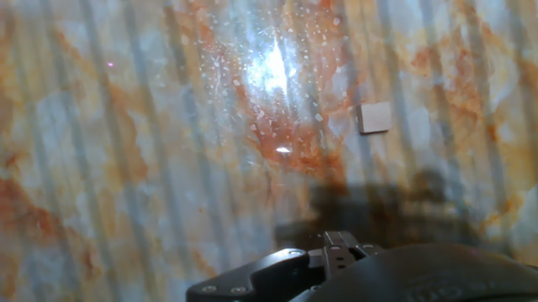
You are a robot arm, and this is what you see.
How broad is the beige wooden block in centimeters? 3.3 centimeters
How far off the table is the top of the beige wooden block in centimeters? 2.8 centimeters
